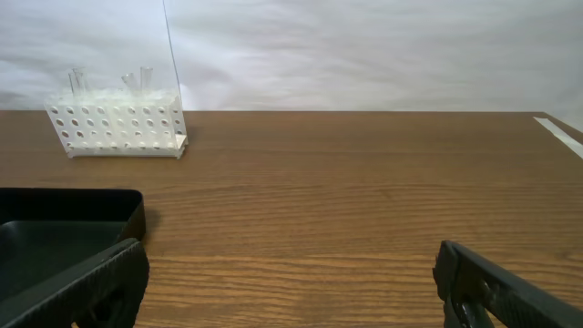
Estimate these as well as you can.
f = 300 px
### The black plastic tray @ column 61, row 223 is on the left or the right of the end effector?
Left.

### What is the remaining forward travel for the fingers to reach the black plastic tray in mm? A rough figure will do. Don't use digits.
One hundred eighty-nine millimetres.

